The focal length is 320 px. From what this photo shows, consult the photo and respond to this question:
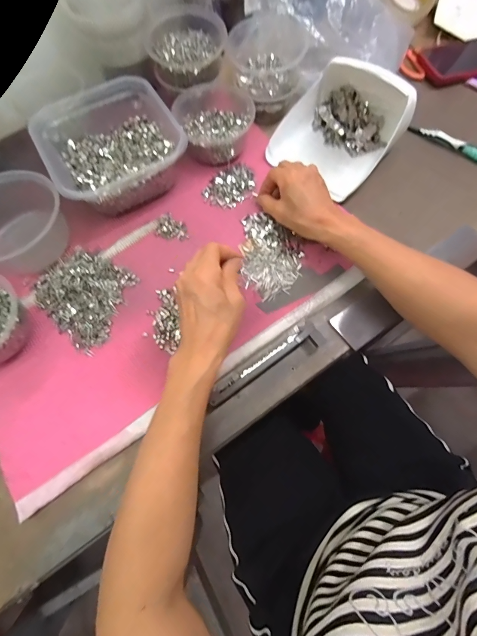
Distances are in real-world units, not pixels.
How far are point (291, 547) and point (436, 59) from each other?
0.918m

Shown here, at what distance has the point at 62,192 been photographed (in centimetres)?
38.0

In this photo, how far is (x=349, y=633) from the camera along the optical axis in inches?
8.21

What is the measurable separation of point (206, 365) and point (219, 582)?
0.794 metres

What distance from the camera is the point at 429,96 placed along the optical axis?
54.8 cm

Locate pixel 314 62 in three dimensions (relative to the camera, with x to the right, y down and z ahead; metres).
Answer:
(0.132, -0.443, 0.551)

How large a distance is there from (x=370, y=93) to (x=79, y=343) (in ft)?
1.819

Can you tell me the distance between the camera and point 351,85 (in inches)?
19.05

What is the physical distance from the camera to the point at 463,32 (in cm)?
59.2

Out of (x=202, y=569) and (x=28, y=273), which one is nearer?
(x=28, y=273)

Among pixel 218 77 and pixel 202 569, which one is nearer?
pixel 218 77

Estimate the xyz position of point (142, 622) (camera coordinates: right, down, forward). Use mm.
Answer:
(-67, 211, 221)

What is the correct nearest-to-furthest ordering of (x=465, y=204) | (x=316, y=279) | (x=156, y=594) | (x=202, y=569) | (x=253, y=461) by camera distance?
(x=156, y=594)
(x=316, y=279)
(x=465, y=204)
(x=253, y=461)
(x=202, y=569)

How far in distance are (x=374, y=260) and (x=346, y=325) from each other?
86 mm

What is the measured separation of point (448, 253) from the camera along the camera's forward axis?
0.453 metres

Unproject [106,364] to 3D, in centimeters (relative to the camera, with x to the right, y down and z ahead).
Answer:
(-15.9, 5.6, 38.3)

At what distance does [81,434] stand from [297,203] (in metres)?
0.362

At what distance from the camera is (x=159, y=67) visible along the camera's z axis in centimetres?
46.1

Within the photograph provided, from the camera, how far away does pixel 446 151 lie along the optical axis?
0.492m

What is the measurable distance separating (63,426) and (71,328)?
0.116 meters

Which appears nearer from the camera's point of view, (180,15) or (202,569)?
(180,15)

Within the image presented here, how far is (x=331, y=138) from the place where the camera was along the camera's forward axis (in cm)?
49.2

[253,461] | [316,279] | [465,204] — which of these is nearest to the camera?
[316,279]
